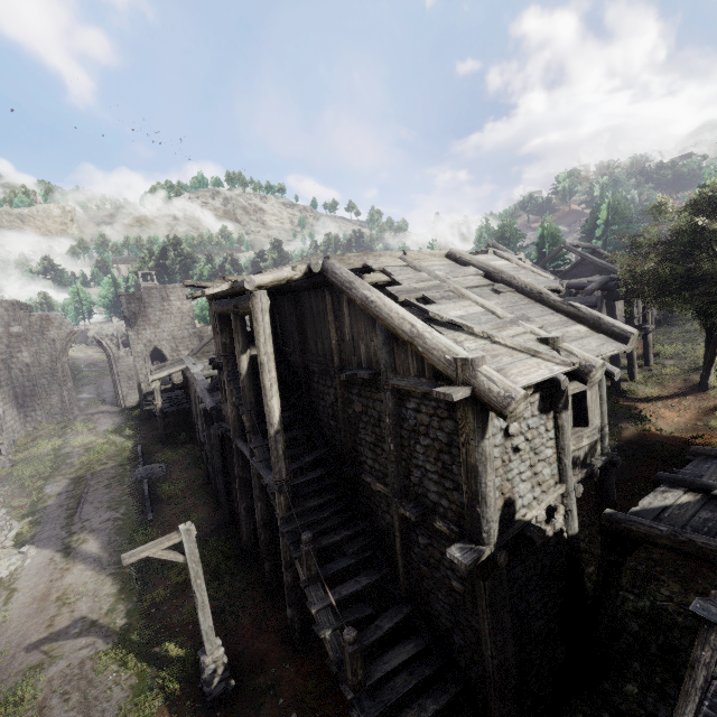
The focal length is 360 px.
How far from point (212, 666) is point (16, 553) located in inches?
493

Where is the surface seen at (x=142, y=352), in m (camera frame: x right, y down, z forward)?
(-20.66, -0.59, 34.34)

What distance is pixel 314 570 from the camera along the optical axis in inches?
345

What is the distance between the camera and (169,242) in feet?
241

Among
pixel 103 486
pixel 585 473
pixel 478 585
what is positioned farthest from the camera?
pixel 103 486

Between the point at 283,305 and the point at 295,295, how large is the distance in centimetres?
141

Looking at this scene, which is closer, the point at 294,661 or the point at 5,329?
the point at 294,661

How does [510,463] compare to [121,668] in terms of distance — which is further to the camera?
[121,668]

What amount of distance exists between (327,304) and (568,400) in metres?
6.42

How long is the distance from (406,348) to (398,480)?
3137 mm

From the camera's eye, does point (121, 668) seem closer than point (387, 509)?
No

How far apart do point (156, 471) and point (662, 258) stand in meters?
28.6

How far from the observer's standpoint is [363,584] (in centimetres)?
895

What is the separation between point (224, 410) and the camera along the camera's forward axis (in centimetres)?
1503

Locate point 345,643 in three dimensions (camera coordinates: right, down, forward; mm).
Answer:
(-261, 5782, 7270)

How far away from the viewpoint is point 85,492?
2012cm

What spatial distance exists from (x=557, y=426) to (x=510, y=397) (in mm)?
2892

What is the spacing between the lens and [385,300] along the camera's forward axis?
322 inches

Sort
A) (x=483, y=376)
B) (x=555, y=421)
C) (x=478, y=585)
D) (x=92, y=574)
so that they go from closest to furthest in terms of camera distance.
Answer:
(x=483, y=376)
(x=478, y=585)
(x=555, y=421)
(x=92, y=574)

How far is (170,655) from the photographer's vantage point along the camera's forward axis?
10.6 metres

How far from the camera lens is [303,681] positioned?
962cm

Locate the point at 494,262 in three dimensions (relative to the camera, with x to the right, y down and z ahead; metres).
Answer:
(4.77, -3.35, 12.55)

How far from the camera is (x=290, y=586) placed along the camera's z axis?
10117 millimetres
